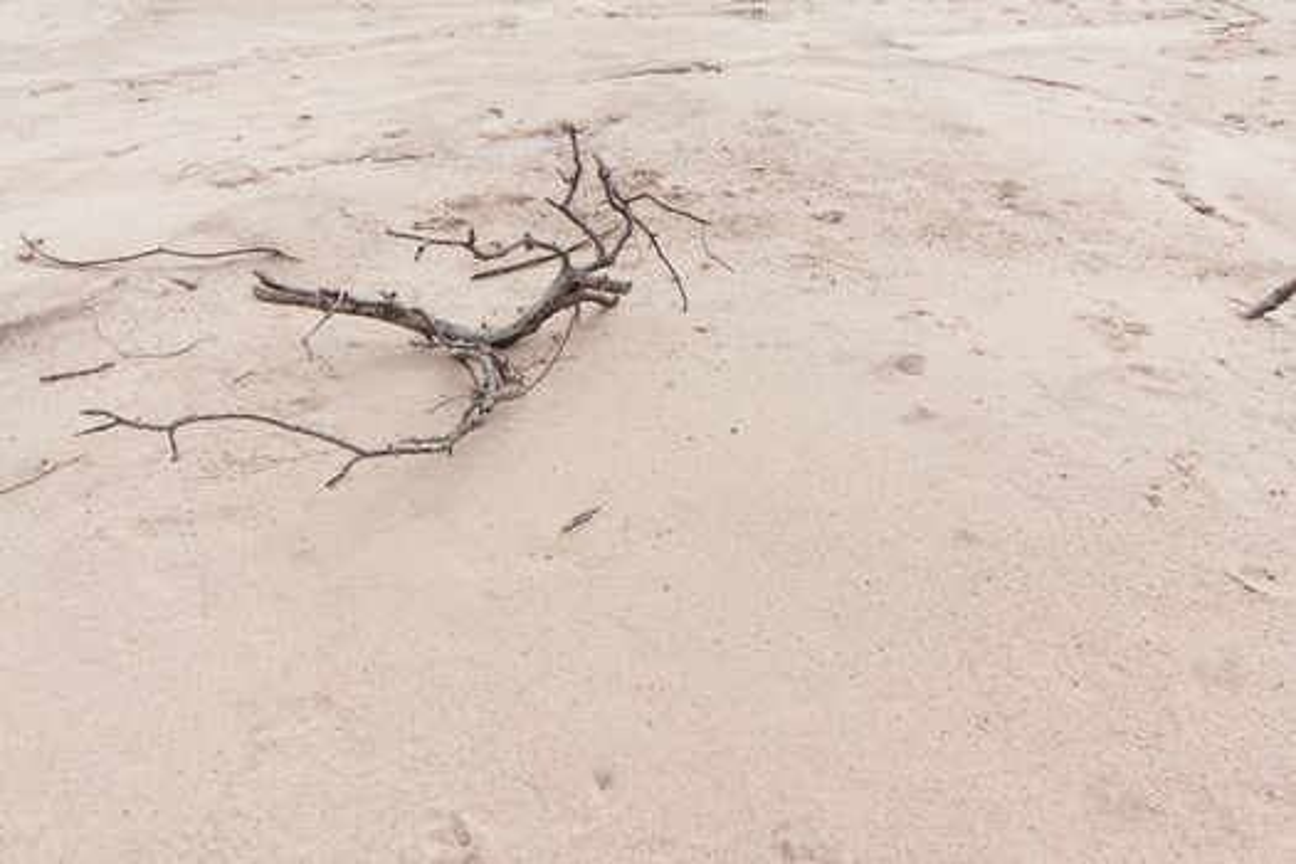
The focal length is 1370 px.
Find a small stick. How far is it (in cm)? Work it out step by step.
Location: (141, 255)
Edges: (30, 253), (299, 260)
Size in the image = √((299 - 30)² + (260 - 253)²) = 269 px
Real size ≈ 65.3 cm
Distance from the camera = focal length · real size / size in the image = 1370 · 65.3 / 269 = 332.6 cm
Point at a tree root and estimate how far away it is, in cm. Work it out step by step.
Location: (455, 334)
Edges: (80, 433), (692, 216)
Size in the image = √((692 - 80)² + (433 - 216)²) = 649 px
Real size ≈ 129.5 cm
Distance from the camera = focal length · real size / size in the image = 1370 · 129.5 / 649 = 273.4 cm
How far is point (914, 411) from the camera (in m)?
2.684
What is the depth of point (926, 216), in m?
3.417
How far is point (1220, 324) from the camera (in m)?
2.985
